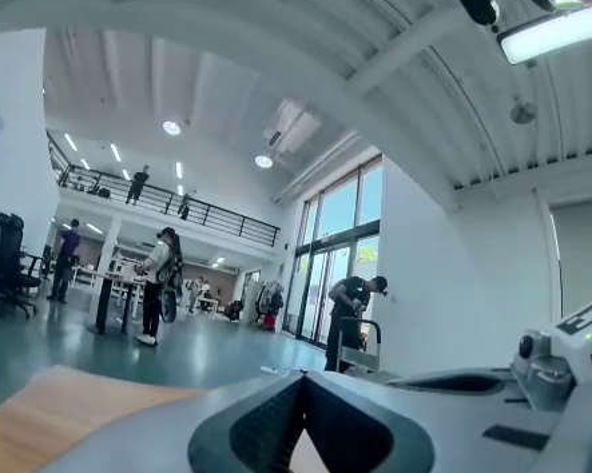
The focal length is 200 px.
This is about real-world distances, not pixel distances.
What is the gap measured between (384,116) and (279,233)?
17.883 feet

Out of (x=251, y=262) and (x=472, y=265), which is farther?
(x=251, y=262)

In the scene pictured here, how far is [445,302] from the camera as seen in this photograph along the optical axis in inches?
79.84

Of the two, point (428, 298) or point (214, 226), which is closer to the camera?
point (428, 298)

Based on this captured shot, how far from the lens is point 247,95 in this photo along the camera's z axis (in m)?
4.394

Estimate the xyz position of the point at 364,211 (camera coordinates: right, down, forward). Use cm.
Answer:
(150.5, -57.3, 437.3)

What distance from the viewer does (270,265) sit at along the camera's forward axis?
6.588 metres

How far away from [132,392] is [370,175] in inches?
200.71

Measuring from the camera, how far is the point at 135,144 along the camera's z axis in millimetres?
5064

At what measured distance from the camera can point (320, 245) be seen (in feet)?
17.254

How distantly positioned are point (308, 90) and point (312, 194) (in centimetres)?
500.6

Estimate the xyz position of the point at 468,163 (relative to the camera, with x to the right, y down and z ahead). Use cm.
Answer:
(190.8, -89.2, 183.2)

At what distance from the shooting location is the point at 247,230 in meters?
6.444

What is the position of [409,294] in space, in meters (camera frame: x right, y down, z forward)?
(1.593, 0.775, 2.493)

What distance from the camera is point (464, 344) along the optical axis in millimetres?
1637

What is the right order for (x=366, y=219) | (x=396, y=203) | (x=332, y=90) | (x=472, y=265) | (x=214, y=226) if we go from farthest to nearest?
(x=214, y=226), (x=366, y=219), (x=396, y=203), (x=472, y=265), (x=332, y=90)

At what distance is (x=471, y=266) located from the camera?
190.3 cm

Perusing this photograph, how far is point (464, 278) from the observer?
6.340 feet

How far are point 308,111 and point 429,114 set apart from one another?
11.570 feet

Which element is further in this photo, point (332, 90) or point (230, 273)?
point (230, 273)

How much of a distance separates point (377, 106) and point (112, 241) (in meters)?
6.780

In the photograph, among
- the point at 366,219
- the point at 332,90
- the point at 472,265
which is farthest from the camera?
the point at 366,219

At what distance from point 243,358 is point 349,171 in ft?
15.941
